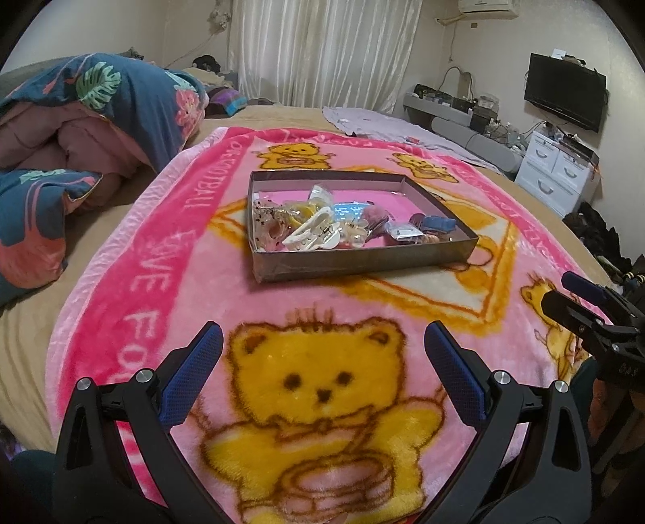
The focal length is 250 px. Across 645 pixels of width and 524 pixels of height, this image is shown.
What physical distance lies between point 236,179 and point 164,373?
445mm

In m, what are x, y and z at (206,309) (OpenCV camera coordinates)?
(-0.108, 0.049, 0.212)

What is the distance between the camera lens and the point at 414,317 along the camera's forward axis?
229 mm

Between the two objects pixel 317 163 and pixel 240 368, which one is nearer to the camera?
pixel 240 368

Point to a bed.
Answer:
(36, 323)

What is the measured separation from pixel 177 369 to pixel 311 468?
4.93 inches

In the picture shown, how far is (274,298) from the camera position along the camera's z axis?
233 millimetres

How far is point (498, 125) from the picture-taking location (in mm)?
1594

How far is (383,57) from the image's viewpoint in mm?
2119

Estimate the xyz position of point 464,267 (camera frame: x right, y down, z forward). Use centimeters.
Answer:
(20.4, 1.5, 31.3)

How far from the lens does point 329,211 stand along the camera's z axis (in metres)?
0.290

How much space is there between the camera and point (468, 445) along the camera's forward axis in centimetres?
13.9

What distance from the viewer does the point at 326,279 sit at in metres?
0.263

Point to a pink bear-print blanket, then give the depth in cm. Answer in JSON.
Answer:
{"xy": [169, 258], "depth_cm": 26.0}

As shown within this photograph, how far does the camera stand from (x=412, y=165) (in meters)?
0.667

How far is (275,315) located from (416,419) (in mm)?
150

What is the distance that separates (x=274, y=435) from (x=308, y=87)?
2924 mm

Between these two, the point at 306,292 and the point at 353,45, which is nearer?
the point at 306,292

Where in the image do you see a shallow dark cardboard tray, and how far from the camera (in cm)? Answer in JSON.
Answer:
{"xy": [363, 264], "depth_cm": 26.6}

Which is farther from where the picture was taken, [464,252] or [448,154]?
[448,154]
